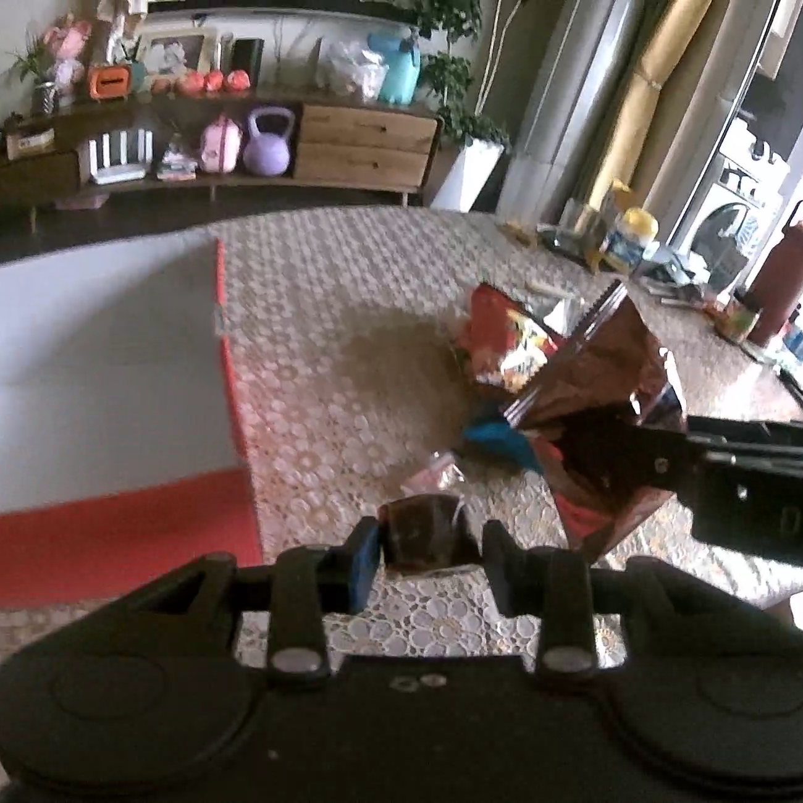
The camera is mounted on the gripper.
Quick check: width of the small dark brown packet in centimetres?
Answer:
2.6 centimeters
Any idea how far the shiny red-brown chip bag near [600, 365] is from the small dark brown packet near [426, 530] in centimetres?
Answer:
8.3 centimeters
